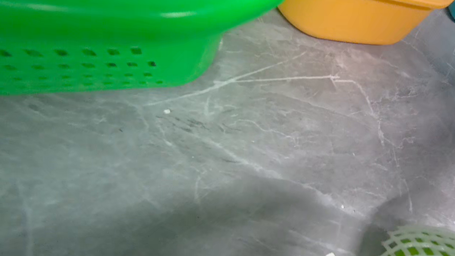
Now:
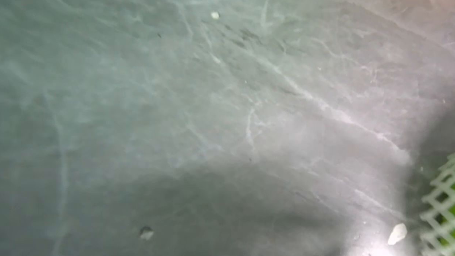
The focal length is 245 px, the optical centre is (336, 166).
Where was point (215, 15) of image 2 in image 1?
[167, 111]
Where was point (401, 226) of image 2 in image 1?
[331, 255]
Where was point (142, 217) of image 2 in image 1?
out of view
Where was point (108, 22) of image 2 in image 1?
[78, 125]
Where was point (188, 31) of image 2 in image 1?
[144, 125]
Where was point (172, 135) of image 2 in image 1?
[130, 206]
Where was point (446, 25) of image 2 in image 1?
[348, 101]
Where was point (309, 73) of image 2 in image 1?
[245, 145]
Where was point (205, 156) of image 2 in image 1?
[158, 219]
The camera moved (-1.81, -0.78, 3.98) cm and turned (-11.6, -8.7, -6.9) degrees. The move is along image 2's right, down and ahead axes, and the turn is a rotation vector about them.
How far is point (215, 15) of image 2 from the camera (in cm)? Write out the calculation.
Same point in image 1: (167, 111)
Lens distortion: small, but non-square pixels can throw off triangulation
Depth by eye ≈ 11.0 cm
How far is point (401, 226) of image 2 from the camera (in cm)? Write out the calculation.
Same point in image 1: (331, 255)
Lens distortion: small, but non-square pixels can throw off triangulation
Depth by eye ≈ 13.4 cm
